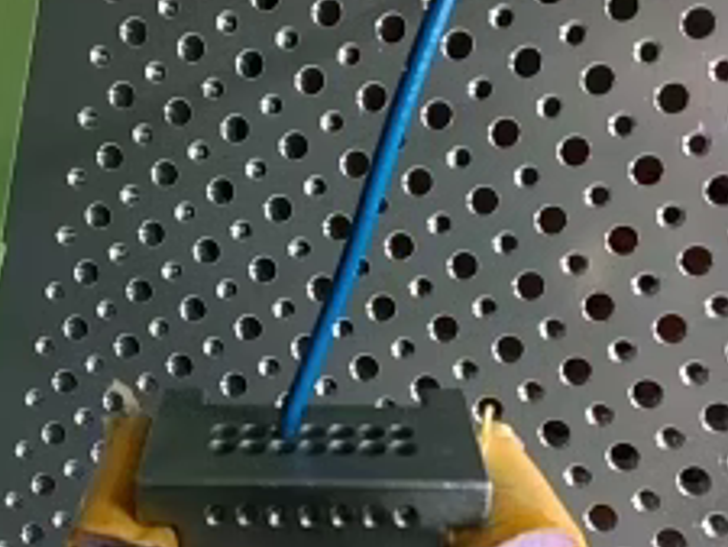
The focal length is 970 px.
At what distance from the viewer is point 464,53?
0.302 meters

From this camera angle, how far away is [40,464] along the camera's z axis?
0.339 meters

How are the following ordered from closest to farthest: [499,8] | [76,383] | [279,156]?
[499,8], [279,156], [76,383]

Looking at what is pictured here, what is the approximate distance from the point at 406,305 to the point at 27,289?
0.435 ft

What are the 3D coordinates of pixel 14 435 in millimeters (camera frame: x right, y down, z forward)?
(-125, 58, 340)

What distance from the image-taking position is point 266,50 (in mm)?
297

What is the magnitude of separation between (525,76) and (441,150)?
0.102 ft

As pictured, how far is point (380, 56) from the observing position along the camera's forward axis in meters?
0.290

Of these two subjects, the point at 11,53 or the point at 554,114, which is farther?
the point at 11,53

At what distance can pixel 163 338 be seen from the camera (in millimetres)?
320

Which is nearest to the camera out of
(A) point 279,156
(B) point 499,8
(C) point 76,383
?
(B) point 499,8

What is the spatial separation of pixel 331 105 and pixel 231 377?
9.4cm

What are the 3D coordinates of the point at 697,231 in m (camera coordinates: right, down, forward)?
(0.091, -0.011, 0.276)

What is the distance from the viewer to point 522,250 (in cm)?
28.8

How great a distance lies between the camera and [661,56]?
27.2 centimetres

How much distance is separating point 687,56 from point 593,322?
0.076 metres

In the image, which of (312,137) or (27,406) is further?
(27,406)

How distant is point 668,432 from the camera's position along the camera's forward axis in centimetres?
29.1

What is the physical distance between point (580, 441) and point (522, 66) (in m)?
0.111

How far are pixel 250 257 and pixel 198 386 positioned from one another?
0.048 m

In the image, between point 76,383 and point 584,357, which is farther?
point 76,383

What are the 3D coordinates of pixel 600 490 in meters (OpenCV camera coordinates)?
(0.070, 0.065, 0.293)

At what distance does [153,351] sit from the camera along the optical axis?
0.321 meters
